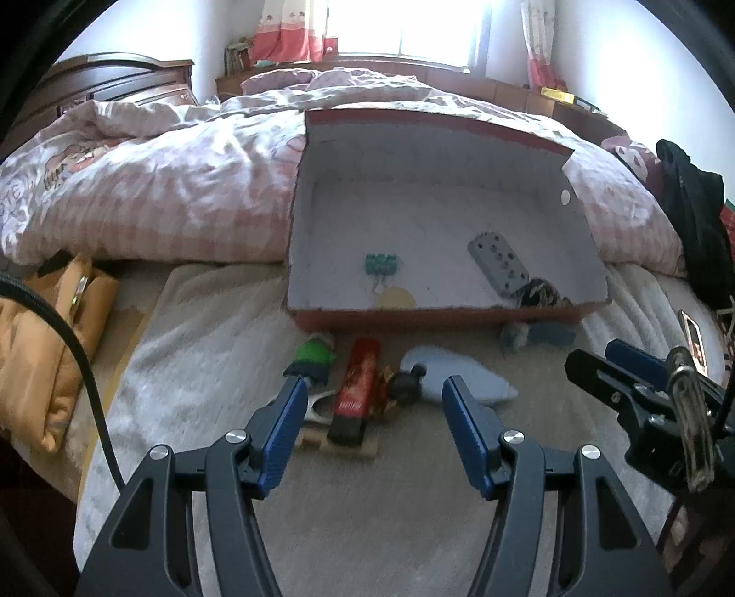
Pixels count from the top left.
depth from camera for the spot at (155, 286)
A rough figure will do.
0.26m
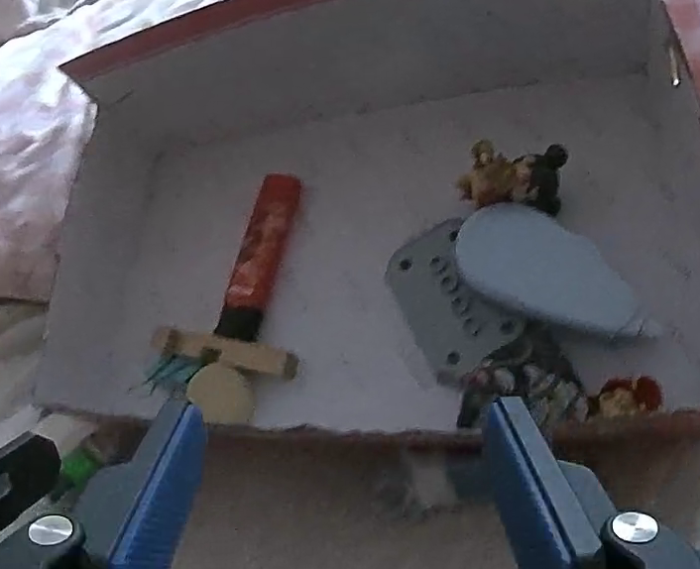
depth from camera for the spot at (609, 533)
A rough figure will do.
0.08m
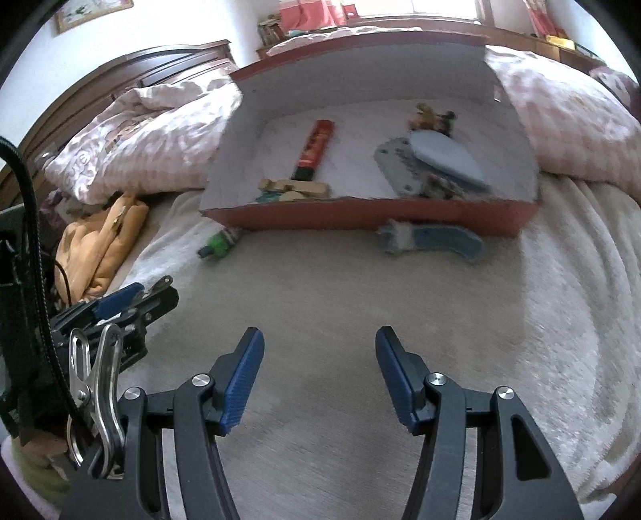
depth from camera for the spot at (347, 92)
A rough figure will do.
0.22m
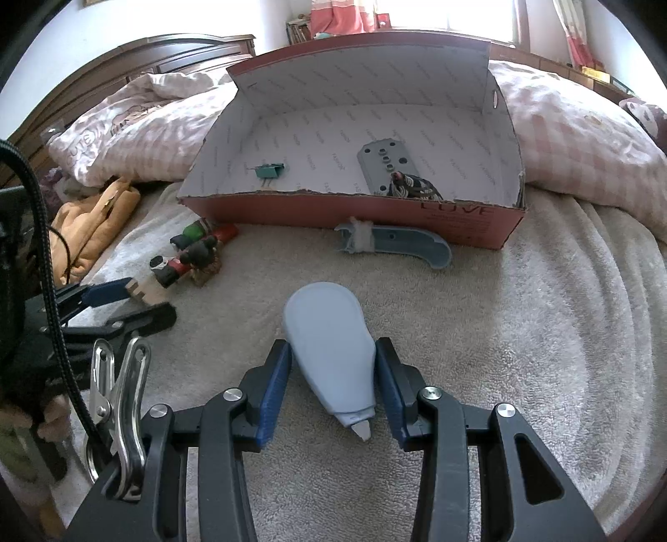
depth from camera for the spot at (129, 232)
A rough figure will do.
0.31m
